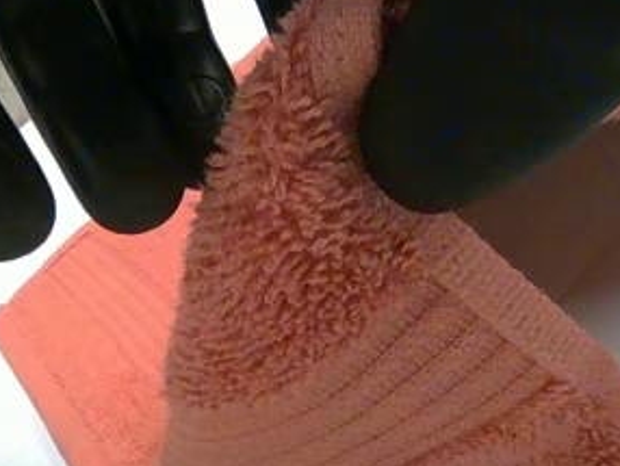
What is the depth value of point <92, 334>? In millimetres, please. 353 mm
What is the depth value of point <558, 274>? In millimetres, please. 254 mm
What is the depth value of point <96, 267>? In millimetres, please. 396 mm
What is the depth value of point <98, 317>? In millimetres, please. 360 mm
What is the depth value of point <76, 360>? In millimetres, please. 345 mm
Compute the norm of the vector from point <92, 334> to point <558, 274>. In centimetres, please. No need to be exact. 19 cm
